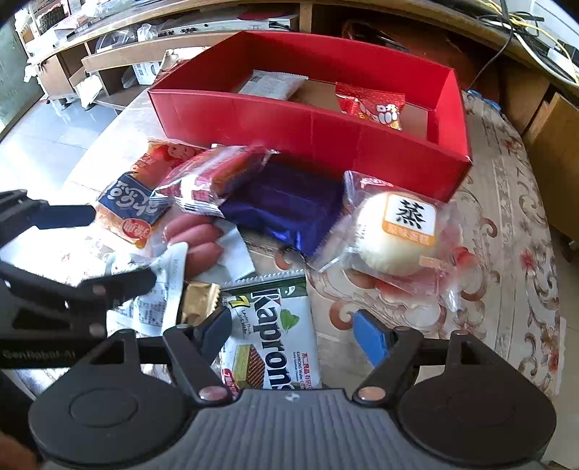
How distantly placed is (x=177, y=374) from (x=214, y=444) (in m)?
0.031

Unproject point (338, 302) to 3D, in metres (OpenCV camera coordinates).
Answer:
(0.031, 0.034, 0.179)

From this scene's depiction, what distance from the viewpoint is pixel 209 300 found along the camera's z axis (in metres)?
0.163

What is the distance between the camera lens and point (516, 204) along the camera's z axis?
209 millimetres

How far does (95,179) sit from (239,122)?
18.6 centimetres

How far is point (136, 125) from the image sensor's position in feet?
0.920

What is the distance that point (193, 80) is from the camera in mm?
243

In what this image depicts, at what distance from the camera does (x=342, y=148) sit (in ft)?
0.607

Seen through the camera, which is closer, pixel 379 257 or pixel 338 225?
pixel 379 257

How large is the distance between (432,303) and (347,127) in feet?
0.453

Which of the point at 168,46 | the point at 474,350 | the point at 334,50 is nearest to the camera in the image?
the point at 474,350

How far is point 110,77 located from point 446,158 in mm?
961

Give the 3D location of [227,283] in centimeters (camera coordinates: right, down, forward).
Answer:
(-4.1, 2.0, 16.7)

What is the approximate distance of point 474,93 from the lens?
31.7cm

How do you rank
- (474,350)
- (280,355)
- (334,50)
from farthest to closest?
1. (334,50)
2. (280,355)
3. (474,350)

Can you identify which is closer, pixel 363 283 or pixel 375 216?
pixel 375 216

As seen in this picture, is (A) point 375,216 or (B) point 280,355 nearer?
(B) point 280,355

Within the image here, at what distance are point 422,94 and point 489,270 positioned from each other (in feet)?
0.745

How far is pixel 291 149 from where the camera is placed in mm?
206

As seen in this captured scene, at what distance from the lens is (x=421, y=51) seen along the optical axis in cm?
31.7

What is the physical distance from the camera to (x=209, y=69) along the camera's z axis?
25.7 cm

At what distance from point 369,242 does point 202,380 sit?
0.123 metres

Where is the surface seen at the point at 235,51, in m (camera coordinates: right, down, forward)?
(-0.075, -0.263, 0.279)
